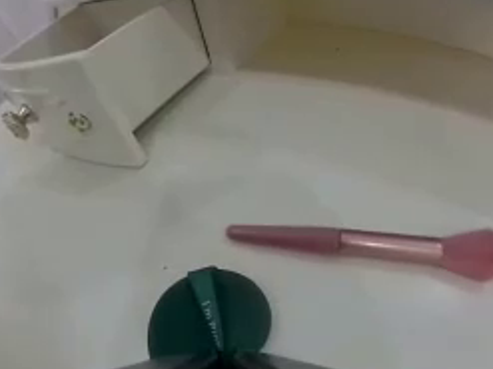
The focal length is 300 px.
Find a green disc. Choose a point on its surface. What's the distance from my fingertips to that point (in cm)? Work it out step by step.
Where the fingertips would meet: pixel (208, 346), depth ≈ 10.7 cm
Green disc: pixel (212, 312), depth ≈ 10.2 cm
Ahead = object depth - fingertip depth = 10.2 - 10.7 = -0.5 cm
Right of the fingertips ≈ 0.2 cm
Down from the fingertips ≈ -1.5 cm
Straight-line distance = sqrt(ahead^2 + right^2 + down^2) = sqrt((-0.5)^2 + 0.2^2 + (-1.5)^2) = 1.6 cm
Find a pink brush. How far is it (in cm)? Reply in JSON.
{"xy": [474, 256], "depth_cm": 9.8}
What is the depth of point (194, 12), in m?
0.188
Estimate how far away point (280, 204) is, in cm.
14.4
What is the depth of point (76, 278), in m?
0.147
